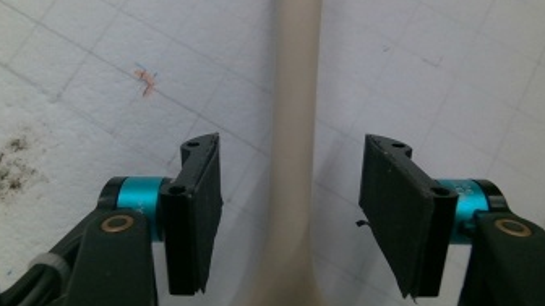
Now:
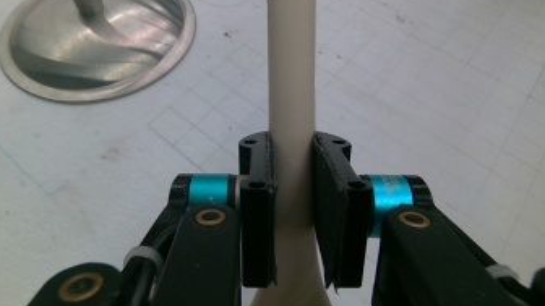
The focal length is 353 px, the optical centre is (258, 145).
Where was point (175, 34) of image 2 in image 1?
out of view
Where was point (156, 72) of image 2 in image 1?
out of view
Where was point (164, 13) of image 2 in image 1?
out of view
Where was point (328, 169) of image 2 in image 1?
on the gripper
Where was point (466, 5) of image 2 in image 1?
out of view
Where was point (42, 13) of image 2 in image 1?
out of view
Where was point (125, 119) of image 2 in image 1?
out of view
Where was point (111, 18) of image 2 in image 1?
out of view
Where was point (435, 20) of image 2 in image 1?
out of view
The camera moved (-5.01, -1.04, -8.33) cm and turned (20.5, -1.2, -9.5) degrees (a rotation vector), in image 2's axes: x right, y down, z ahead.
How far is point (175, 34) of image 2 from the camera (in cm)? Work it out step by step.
Same point in image 1: out of view, so can't triangulate
Estimated depth ≈ 27.1 cm
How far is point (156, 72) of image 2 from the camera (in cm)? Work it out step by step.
Same point in image 1: out of view, so can't triangulate
Estimated depth ≈ 25.3 cm
